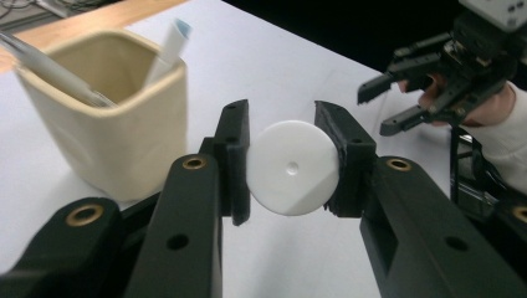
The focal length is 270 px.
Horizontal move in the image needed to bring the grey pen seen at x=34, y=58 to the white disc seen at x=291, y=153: right.
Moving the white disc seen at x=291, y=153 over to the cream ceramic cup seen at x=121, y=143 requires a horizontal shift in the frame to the left.
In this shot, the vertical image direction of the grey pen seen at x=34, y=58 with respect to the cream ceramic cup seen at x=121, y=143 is up.
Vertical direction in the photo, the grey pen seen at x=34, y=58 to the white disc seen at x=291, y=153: down.
